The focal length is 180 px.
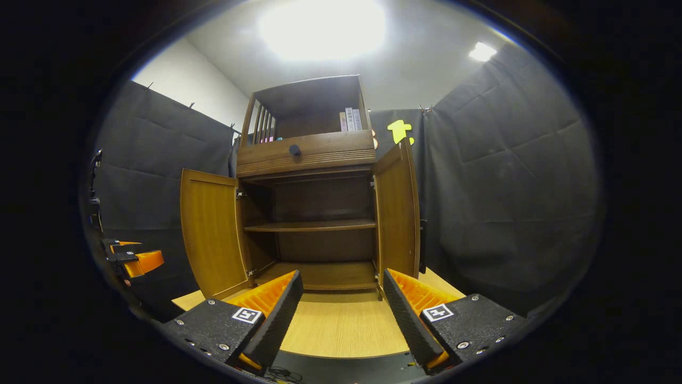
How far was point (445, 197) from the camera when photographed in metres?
0.974

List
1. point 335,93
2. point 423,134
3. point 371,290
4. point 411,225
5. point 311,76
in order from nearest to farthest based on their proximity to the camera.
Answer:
point 411,225
point 371,290
point 335,93
point 423,134
point 311,76

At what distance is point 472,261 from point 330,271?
2.496 ft

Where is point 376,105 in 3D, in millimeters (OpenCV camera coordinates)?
(327, -983, 1404)

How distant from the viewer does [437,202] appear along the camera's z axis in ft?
3.467

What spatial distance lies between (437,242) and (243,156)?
1.263 meters

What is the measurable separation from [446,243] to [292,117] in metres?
1.330

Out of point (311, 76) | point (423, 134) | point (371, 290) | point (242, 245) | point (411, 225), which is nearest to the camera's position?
point (411, 225)

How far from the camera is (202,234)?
37.1 cm

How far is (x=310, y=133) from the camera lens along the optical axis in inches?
35.91

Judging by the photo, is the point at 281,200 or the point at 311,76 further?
the point at 311,76

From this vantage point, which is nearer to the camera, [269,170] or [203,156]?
[269,170]

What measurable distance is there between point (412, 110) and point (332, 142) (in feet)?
4.009

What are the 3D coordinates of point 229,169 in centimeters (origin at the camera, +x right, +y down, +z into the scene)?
(-95.0, -25.0, 120.2)

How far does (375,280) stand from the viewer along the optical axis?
59.3cm

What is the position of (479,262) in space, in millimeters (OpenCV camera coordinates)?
(712, 392, 612)

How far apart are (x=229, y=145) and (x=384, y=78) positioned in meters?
1.776

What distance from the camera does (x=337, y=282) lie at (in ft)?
1.949

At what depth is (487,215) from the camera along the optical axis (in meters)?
0.628

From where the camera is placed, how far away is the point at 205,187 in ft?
1.301

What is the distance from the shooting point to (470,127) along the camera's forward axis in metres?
0.725

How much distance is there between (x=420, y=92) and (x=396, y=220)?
5.745 feet

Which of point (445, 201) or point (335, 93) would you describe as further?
point (445, 201)
